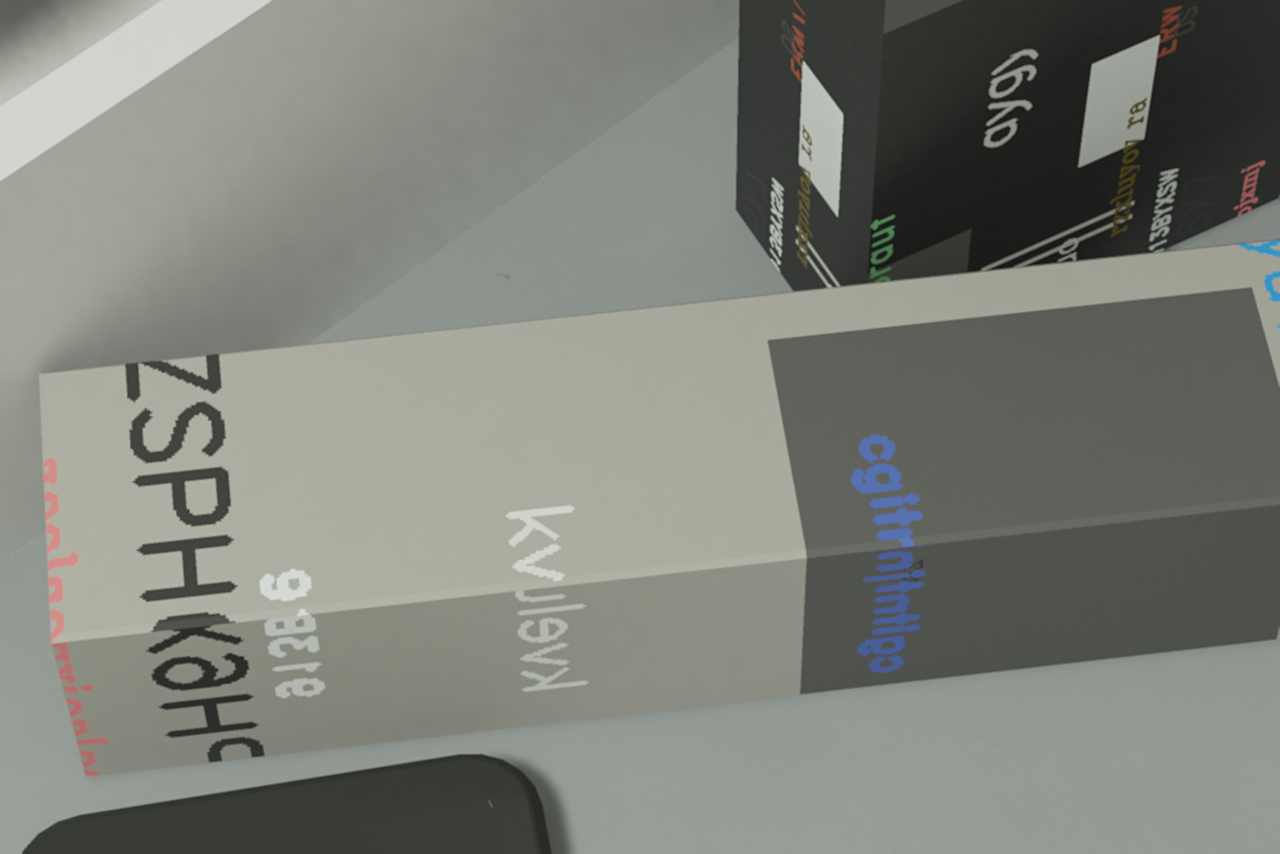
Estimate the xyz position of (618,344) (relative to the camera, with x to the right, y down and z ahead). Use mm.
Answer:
(-3, -11, 517)

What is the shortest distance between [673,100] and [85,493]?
130 mm

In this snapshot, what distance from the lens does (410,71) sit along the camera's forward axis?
21.11 inches

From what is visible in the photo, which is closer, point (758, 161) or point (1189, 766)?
point (1189, 766)

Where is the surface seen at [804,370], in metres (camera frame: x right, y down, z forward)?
(0.022, -0.008, 0.515)

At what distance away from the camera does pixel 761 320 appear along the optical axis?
519mm

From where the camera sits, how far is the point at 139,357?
533 mm

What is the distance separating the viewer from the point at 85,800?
519 mm

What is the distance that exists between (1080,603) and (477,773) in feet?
0.278

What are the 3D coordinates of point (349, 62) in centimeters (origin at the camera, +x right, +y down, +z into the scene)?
(-4.0, -5.0, 52.4)

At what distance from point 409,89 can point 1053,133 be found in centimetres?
9.1

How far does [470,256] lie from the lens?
1.876 feet

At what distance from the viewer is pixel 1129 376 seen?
513 mm

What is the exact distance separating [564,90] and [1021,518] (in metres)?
0.111

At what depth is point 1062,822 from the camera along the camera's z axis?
515 millimetres

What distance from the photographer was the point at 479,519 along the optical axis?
19.73 inches

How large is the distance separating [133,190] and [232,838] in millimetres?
87

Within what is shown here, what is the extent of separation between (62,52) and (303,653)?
13.4cm

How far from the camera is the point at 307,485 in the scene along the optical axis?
504 mm
